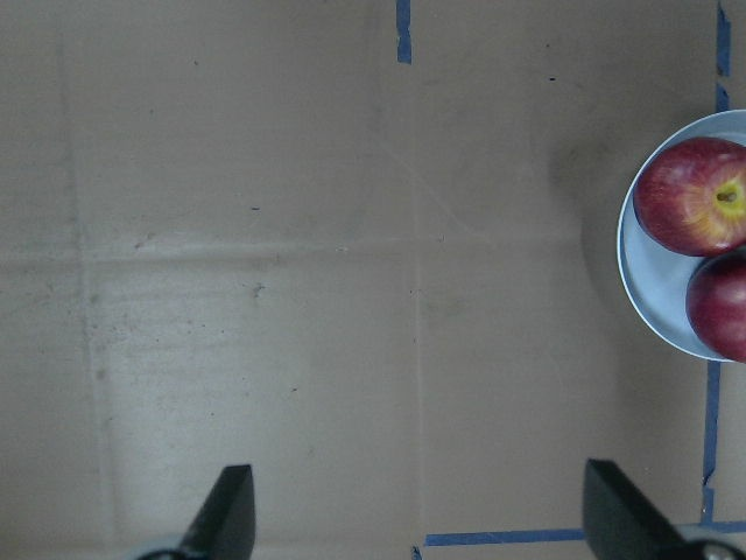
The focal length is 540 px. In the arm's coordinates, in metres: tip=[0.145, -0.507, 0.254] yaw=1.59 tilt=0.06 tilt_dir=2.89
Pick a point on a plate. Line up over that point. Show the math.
Plate: at (656, 273)
Going straight down, the gripper lands at: (389, 340)
Offset right in the picture ≈ 0.203 m
Offset up in the picture ≈ 0.048 m
Picture right, in the arm's axes = (cos(yaw), sin(yaw)) = (cos(1.59), sin(1.59)) = (-0.019, 1.000)
Picture up, in the arm's axes = (-sin(yaw), cos(yaw)) = (-1.000, -0.019)
Move = offset right × picture right + offset up × picture up = 0.203 × (-0.019, 1.000) + 0.048 × (-1.000, -0.019) = (-0.052, 0.202) m
Target = tip + move = (0.145, -0.507) + (-0.052, 0.202) = (0.093, -0.305) m
Length of the move = √((-0.052)² + 0.202²) = 0.209 m
Lined up already (within 0.02 m)? 0.209 ≥ 0.02, so no
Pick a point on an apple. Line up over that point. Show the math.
Apple: at (690, 191)
Going straight down, the gripper lands at: (389, 340)
Offset right in the picture ≈ 0.189 m
Offset up in the picture ≈ 0.101 m
Picture right, in the arm's axes = (cos(yaw), sin(yaw)) = (cos(1.59), sin(1.59)) = (-0.019, 1.000)
Picture up, in the arm's axes = (-sin(yaw), cos(yaw)) = (-1.000, -0.019)
Move = offset right × picture right + offset up × picture up = 0.189 × (-0.019, 1.000) + 0.101 × (-1.000, -0.019) = (-0.105, 0.187) m
Target = tip + move = (0.145, -0.507) + (-0.105, 0.187) = (0.040, -0.320) m
Length of the move = √((-0.105)² + 0.187²) = 0.214 m
Lined up already (within 0.02 m)? 0.214 ≥ 0.02, so no
